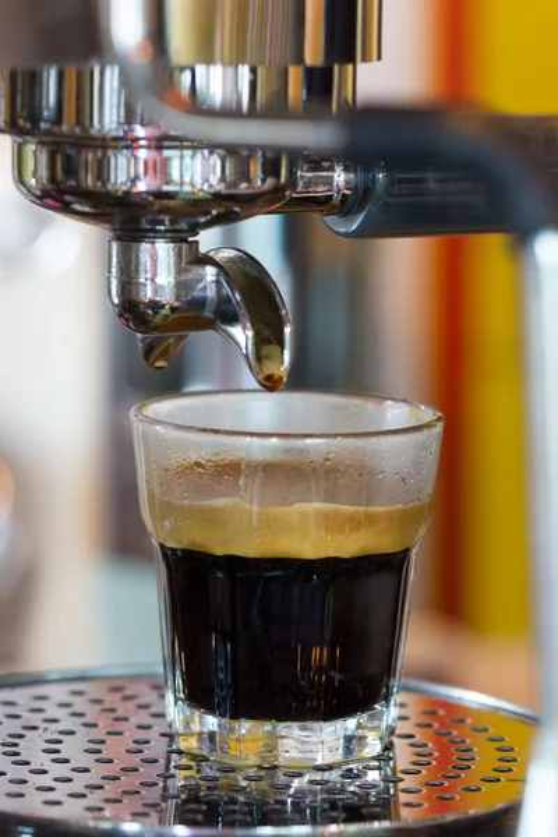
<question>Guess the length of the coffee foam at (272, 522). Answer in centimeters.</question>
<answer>5.8 centimeters.</answer>
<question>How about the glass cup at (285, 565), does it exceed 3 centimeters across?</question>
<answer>Yes.</answer>
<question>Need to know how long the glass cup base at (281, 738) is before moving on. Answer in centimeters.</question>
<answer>4.5 centimeters.</answer>
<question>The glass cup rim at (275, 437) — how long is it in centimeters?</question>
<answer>6.8 centimeters.</answer>
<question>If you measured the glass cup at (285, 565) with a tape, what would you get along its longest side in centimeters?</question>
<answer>7.9 centimeters.</answer>
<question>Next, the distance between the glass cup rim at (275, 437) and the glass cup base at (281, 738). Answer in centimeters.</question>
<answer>6.5 centimeters.</answer>
